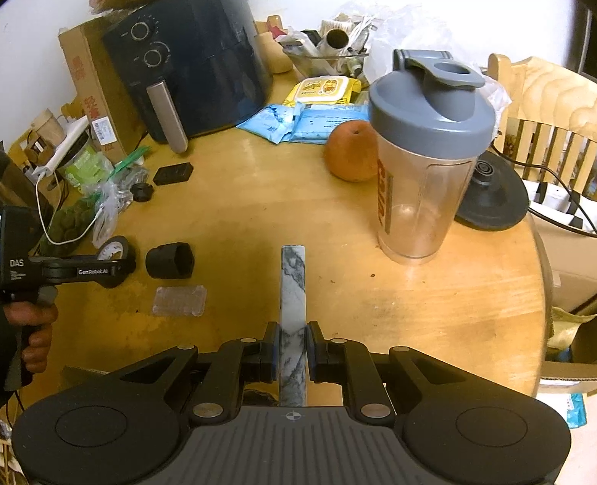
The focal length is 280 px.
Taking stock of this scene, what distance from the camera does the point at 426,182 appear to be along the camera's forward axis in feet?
0.604

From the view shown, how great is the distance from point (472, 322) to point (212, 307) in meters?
0.273

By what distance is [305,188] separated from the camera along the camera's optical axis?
37.2cm

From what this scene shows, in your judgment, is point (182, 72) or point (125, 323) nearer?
point (125, 323)

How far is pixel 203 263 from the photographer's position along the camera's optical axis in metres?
0.333

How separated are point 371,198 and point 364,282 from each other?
0.376ft

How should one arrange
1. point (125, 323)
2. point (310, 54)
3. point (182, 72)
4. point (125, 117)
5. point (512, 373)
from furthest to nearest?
point (125, 117) → point (310, 54) → point (182, 72) → point (125, 323) → point (512, 373)

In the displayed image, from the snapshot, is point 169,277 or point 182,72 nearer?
point 169,277

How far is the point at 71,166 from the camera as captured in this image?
0.418 metres

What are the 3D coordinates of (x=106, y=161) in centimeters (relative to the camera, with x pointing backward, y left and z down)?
(-45.0, 37.2, -16.5)

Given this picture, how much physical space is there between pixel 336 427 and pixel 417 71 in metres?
0.190

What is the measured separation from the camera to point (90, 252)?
38.9 cm

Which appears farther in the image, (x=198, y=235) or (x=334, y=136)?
(x=198, y=235)

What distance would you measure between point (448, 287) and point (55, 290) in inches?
16.27

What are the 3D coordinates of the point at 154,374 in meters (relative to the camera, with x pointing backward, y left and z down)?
(-0.072, 0.044, 0.039)

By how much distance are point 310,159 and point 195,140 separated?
0.247 metres

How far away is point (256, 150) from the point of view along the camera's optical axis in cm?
44.1

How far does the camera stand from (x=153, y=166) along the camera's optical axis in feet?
1.590

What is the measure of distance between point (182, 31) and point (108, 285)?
39.3 cm

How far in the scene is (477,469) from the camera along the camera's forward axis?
31 mm

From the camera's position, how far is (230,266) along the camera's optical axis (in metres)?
0.323

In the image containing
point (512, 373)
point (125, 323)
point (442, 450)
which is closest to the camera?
point (442, 450)

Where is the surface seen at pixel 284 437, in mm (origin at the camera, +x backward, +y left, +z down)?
(-47, 3, 38)
